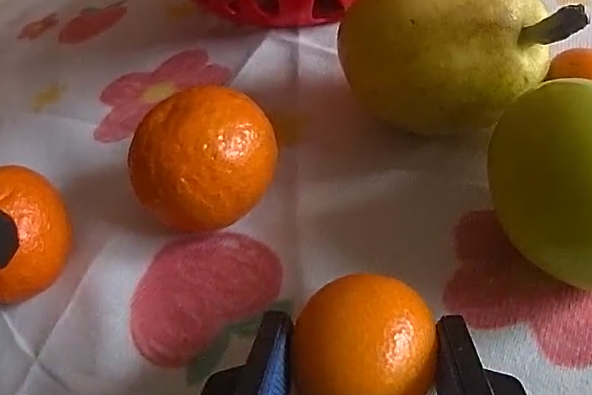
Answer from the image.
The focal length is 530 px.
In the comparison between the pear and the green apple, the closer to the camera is the green apple.
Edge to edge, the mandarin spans 4.5 cm.
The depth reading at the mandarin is 14.1 cm.
